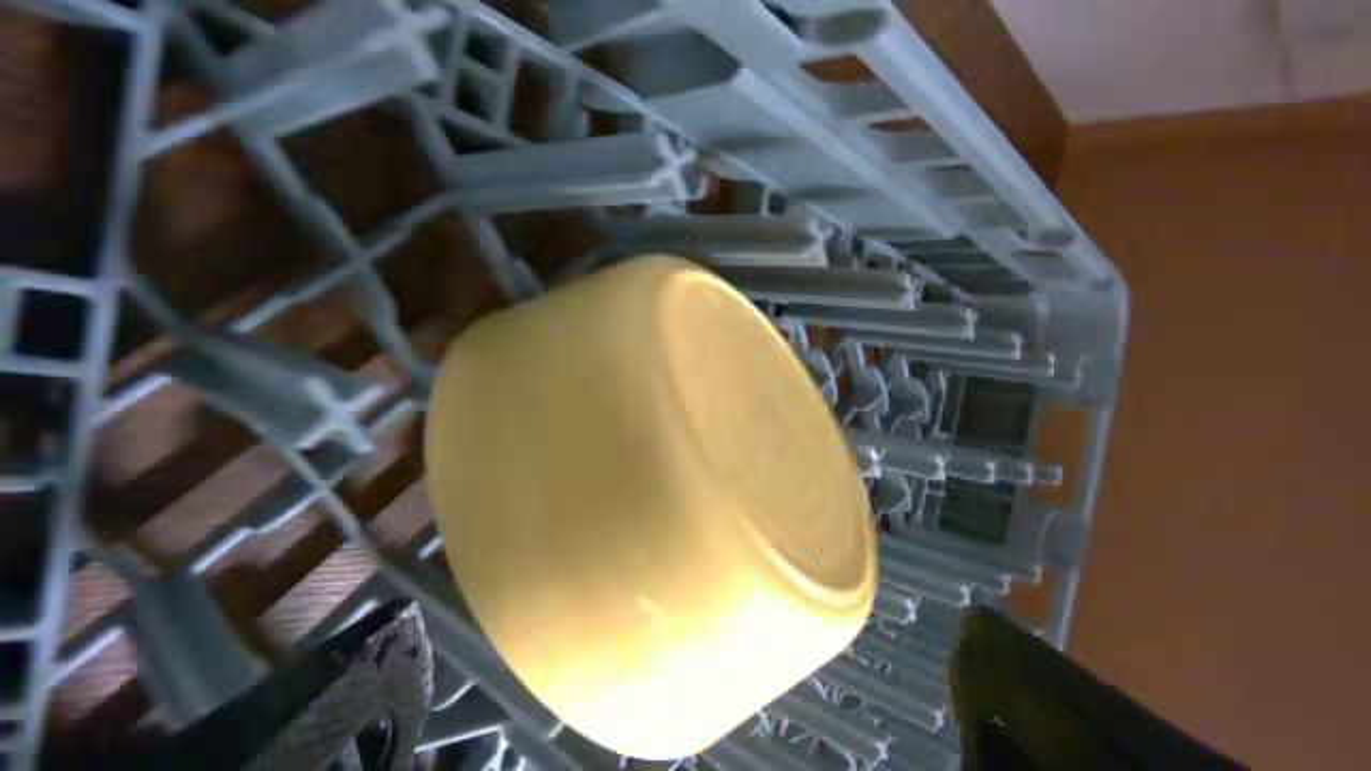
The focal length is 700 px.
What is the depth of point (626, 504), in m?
0.126
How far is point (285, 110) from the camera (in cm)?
14.4
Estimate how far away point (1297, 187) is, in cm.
47.4
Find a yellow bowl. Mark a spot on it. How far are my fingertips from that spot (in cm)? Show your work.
Where the fingertips would meet: pixel (678, 638), depth ≈ 9.5 cm
Yellow bowl: pixel (654, 504), depth ≈ 12.6 cm
Ahead = object depth − fingertip depth = 12.6 − 9.5 = 3.1 cm
Right of the fingertips ≈ -0.4 cm
Down from the fingertips ≈ -1.3 cm
Straight-line distance = √(ahead² + right² + down²) = √(3.1² + (-0.4)² + (-1.3)²) = 3.4 cm
